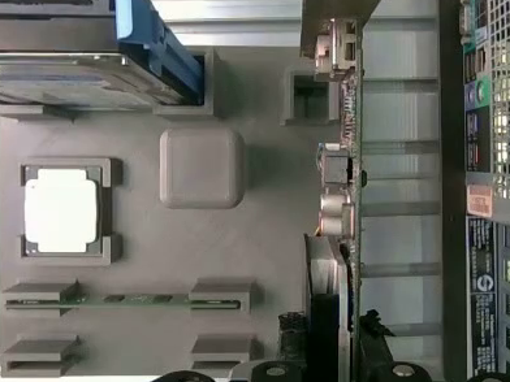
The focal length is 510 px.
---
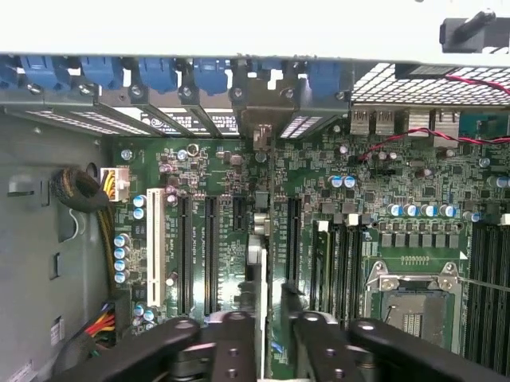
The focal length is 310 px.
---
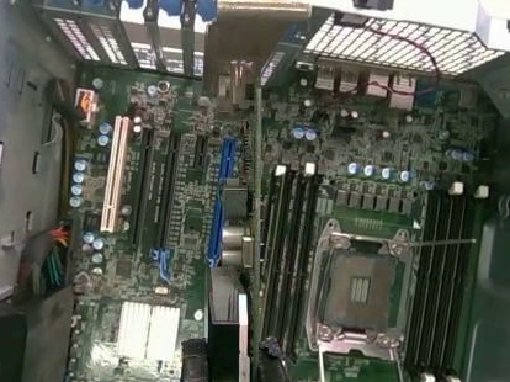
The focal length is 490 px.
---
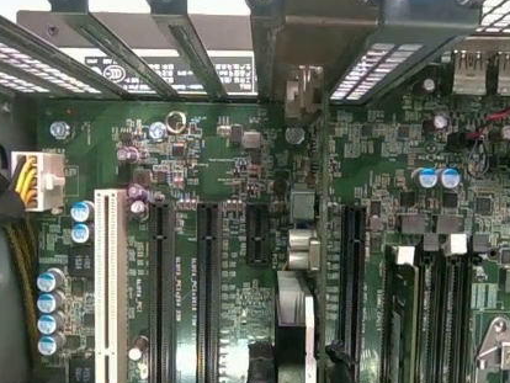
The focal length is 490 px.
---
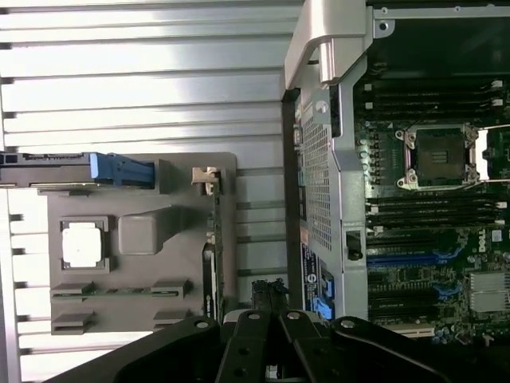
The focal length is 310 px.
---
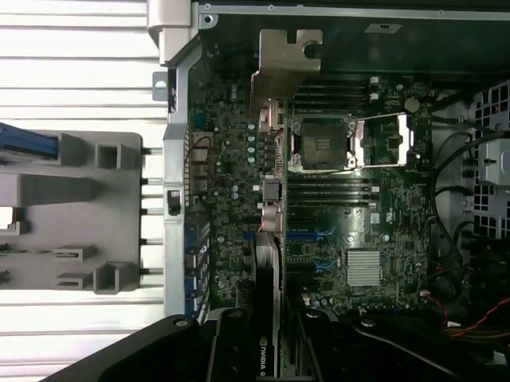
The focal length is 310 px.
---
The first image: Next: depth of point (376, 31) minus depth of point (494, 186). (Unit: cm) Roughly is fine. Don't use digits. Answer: Six centimetres.
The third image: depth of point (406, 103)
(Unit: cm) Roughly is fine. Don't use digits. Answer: Thirty-six centimetres.
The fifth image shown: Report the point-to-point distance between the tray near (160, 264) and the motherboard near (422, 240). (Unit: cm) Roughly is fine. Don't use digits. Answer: Thirty-one centimetres.
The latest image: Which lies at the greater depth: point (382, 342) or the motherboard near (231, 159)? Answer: The motherboard near (231, 159).
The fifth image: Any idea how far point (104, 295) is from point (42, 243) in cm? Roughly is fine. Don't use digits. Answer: Eleven centimetres.
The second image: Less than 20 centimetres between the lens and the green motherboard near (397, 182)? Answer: Nope.
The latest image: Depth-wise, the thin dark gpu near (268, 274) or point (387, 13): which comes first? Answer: The thin dark gpu near (268, 274).
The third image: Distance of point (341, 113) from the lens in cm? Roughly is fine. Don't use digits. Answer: Thirty-eight centimetres.
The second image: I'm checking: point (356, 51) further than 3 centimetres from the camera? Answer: Yep.
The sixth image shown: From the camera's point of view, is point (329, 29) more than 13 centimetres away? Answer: Yep.
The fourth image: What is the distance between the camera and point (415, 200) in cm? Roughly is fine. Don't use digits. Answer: Twenty-one centimetres.
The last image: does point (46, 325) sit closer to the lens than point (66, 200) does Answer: Nope.
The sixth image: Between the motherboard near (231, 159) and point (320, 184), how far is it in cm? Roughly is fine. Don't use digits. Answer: Twelve centimetres.
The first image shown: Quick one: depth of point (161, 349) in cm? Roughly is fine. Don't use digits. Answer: Thirty-three centimetres.
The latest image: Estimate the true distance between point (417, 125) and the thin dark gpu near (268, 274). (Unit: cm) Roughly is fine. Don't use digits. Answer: Thirty-six centimetres.
